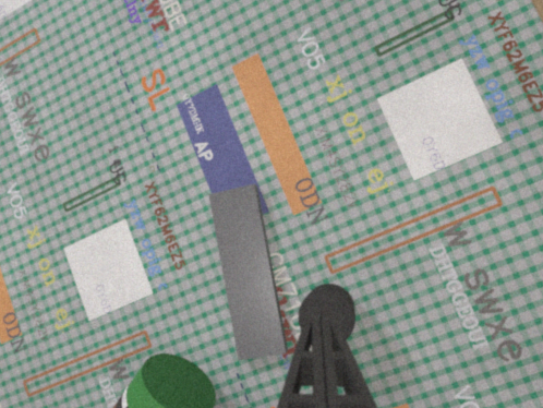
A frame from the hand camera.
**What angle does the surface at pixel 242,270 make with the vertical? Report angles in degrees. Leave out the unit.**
90

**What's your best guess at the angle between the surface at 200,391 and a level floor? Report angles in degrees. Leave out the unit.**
90

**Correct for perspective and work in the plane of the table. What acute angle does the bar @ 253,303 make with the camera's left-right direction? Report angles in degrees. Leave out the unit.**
79

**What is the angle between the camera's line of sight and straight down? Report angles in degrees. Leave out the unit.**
15

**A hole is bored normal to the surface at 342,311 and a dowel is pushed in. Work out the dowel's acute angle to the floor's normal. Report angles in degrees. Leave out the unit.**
0

